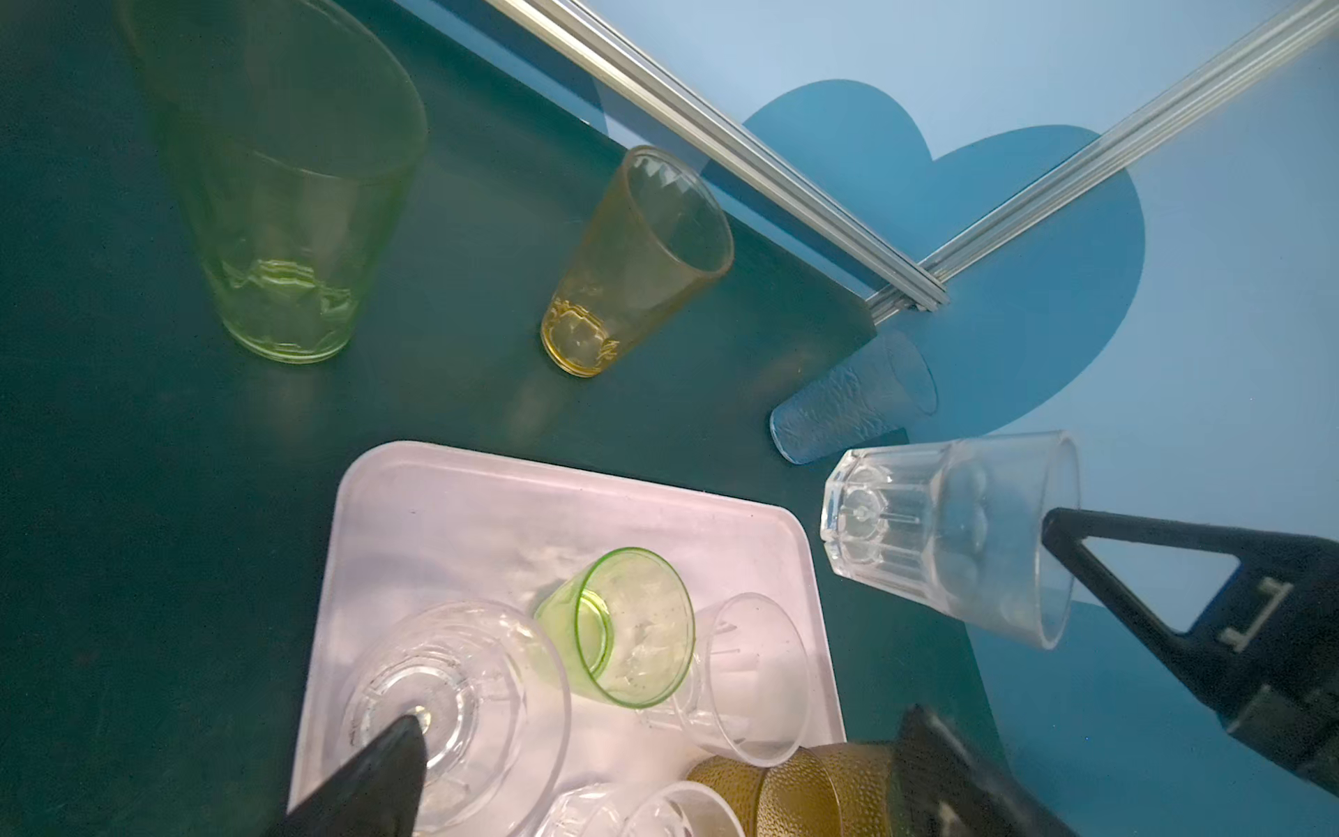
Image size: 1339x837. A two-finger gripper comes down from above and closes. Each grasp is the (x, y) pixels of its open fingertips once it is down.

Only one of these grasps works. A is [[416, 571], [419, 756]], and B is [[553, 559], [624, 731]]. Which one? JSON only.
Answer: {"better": "B", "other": "misses"}

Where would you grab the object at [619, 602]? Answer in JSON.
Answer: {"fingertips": [[588, 536], [596, 734]]}

